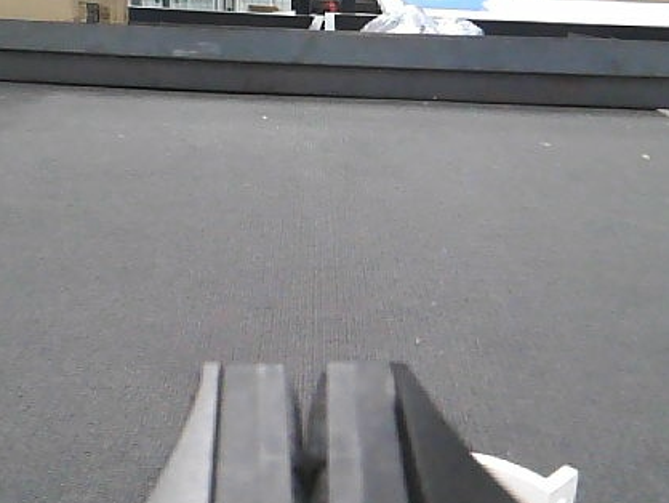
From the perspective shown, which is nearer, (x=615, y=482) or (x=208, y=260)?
(x=615, y=482)

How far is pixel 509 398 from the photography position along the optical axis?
0.404 metres

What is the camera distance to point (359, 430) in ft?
0.318

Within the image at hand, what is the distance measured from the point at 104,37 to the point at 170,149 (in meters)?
0.273

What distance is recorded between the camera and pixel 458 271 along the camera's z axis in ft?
1.749

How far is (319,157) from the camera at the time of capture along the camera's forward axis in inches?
29.22

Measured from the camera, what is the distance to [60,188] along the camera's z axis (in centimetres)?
63.8

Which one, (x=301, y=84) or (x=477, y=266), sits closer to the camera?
(x=477, y=266)

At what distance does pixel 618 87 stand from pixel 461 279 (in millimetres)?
550

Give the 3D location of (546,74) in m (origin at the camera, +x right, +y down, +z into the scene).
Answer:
(0.254, -0.213, 0.952)

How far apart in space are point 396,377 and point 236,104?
827mm

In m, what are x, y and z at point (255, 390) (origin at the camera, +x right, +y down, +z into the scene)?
(-0.010, 0.018, 0.102)

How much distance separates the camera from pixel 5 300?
468 mm

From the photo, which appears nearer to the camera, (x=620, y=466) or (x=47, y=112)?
(x=620, y=466)

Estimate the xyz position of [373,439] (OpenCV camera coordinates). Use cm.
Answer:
(0.5, 2.2, 9.6)

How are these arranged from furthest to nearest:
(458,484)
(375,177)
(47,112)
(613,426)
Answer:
(47,112)
(375,177)
(613,426)
(458,484)

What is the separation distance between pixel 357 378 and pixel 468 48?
885 mm

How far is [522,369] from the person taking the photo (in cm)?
42.8

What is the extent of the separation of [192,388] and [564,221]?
35.0 centimetres

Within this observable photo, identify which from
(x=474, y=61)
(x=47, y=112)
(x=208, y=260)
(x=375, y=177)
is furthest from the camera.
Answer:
(x=474, y=61)

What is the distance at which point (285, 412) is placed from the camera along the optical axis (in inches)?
3.89

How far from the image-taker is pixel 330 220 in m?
0.603

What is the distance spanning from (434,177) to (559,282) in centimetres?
20.8
